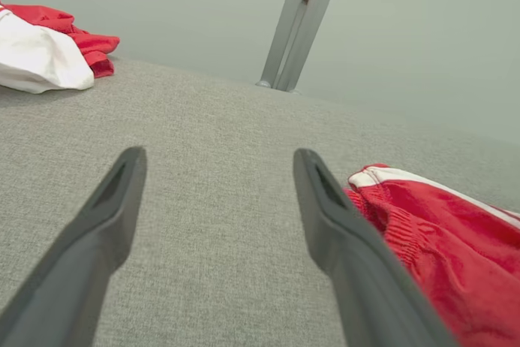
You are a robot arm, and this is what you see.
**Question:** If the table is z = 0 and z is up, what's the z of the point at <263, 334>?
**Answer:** 0.0cm

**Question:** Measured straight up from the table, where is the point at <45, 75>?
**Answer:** 2.1cm

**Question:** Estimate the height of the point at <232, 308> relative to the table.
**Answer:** 0.0cm

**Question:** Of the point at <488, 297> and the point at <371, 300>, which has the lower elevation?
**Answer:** the point at <488, 297>

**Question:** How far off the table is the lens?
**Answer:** 20.0cm

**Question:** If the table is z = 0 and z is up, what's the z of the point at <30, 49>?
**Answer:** 3.8cm

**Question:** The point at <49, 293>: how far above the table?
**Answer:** 13.6cm

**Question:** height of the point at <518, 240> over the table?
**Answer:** 3.8cm

